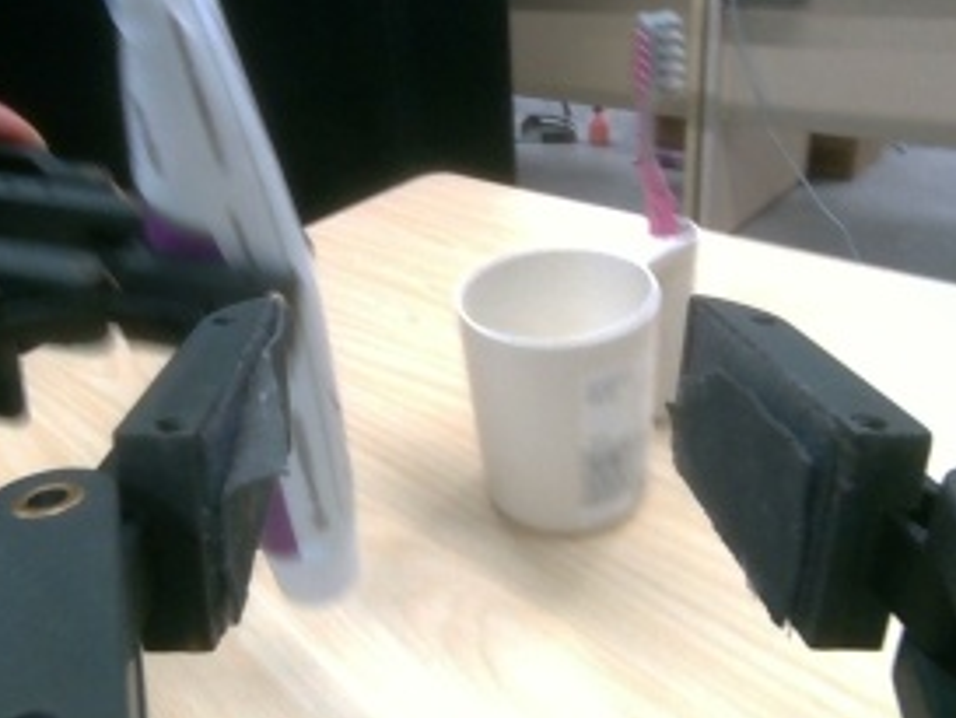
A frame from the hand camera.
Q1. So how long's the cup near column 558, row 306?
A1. 11.3 cm

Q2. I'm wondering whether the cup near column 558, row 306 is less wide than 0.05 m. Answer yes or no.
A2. No

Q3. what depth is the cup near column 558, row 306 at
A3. 32.7 cm

